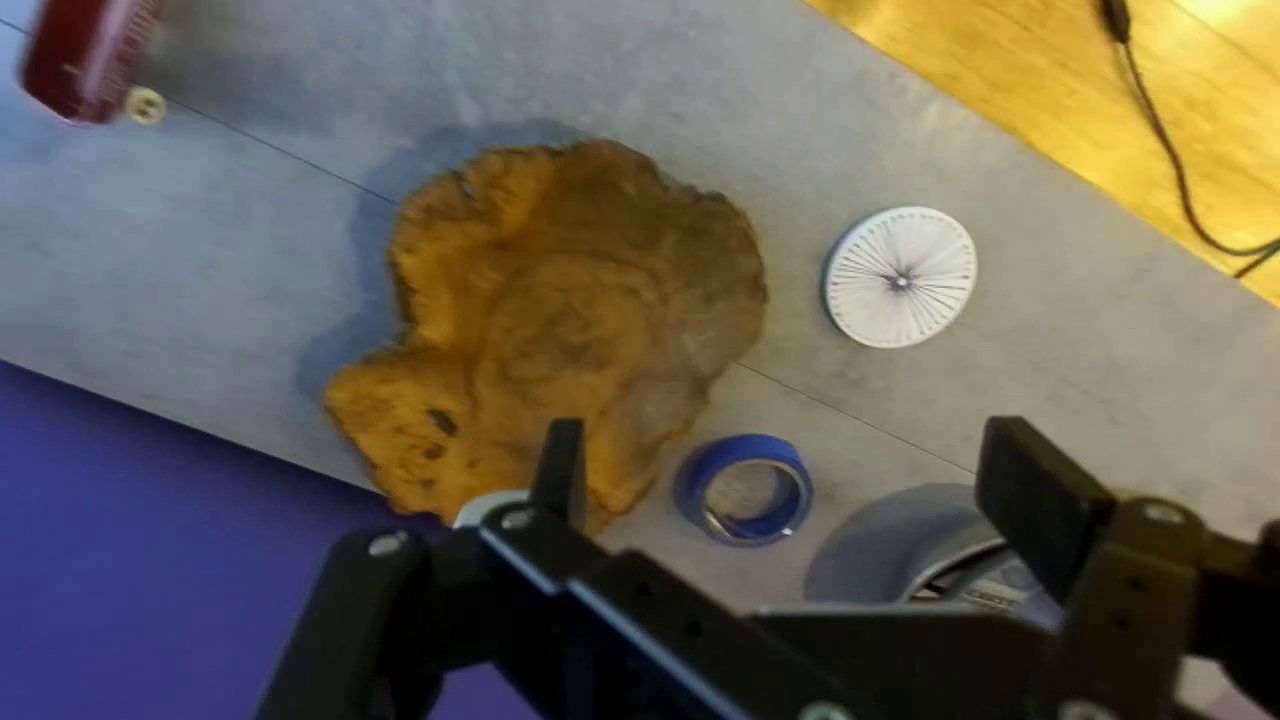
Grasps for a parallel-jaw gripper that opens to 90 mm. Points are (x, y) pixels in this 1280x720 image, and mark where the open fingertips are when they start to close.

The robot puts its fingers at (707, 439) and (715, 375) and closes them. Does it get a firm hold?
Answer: No

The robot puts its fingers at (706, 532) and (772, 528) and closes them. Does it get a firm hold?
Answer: No

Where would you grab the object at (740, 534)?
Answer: [[753, 475], [755, 417]]

